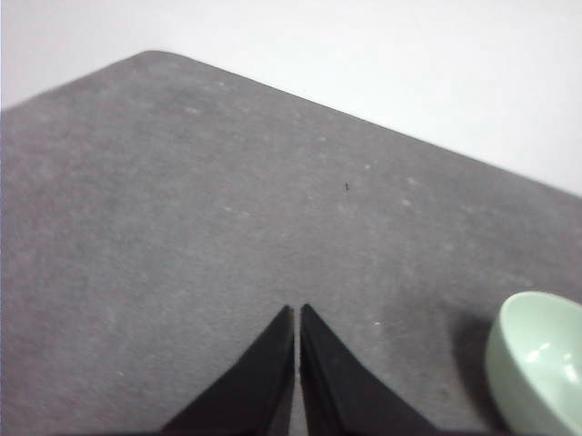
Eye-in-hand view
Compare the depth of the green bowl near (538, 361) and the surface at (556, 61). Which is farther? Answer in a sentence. The surface at (556, 61) is more distant.
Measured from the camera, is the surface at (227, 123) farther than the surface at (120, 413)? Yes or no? yes
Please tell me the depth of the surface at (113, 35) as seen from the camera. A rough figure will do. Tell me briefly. Roughly 657 millimetres from the viewpoint.
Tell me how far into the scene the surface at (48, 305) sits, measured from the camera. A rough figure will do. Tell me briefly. About 235 millimetres.
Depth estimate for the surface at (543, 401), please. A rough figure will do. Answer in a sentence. The camera is 222 millimetres from the surface at (543, 401).
